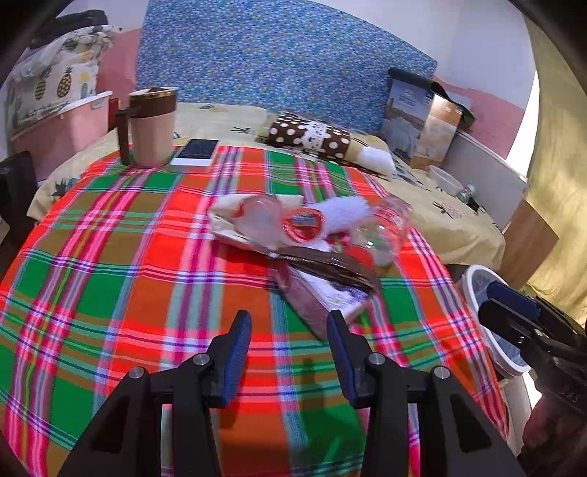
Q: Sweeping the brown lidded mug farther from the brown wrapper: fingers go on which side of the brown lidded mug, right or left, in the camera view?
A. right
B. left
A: A. right
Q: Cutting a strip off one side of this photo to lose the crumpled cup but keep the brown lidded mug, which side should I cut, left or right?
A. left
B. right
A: B. right
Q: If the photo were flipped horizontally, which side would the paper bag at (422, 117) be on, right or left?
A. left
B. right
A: A. left
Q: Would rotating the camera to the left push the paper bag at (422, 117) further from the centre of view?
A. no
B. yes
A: B. yes
